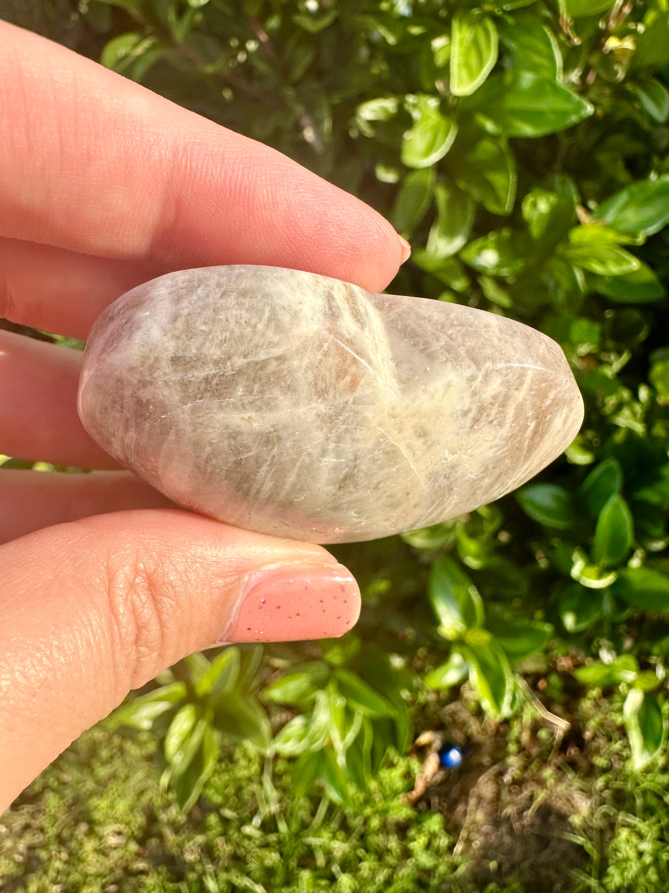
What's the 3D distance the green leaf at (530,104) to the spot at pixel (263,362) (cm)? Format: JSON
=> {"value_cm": 14.9}
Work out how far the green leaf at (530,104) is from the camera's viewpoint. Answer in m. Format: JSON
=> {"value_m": 0.373}
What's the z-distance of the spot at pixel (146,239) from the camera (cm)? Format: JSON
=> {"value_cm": 37.0}
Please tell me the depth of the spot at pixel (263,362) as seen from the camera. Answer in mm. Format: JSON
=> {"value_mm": 313}
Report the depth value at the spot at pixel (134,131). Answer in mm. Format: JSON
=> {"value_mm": 350}
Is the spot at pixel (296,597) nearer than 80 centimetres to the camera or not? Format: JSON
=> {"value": true}
